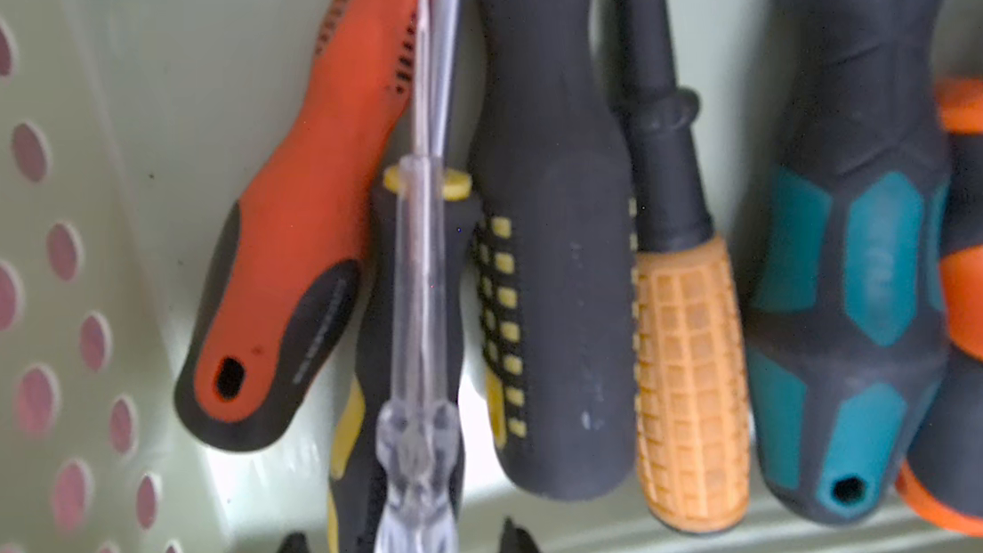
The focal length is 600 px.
Say the orange handle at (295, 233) is blown leftward. Does it drift toward the middle or the edge of the image?
A. the edge
B. the middle
A. the edge
Moving the orange handle the least distance sideways to touch a side border, which border, right or left, would it touch?
A. right
B. left
B. left
